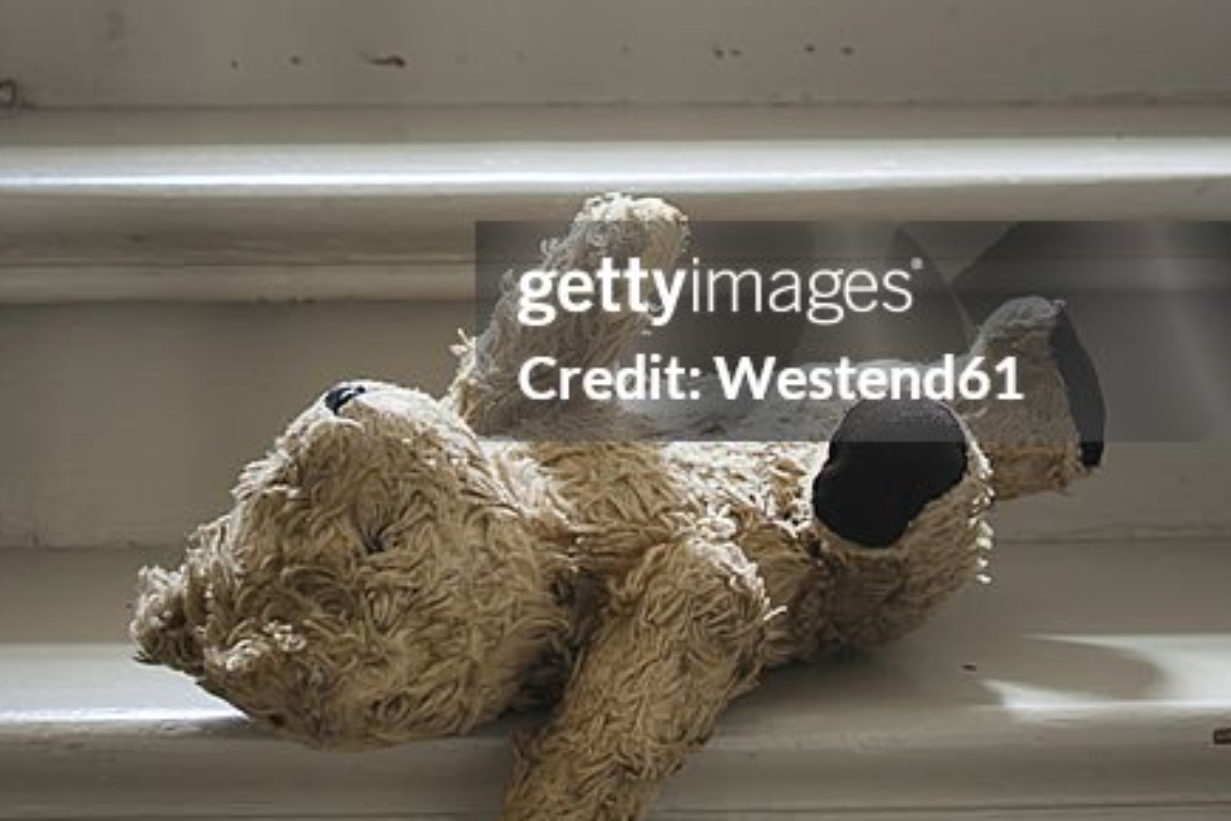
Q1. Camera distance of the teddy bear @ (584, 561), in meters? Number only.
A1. 1.374

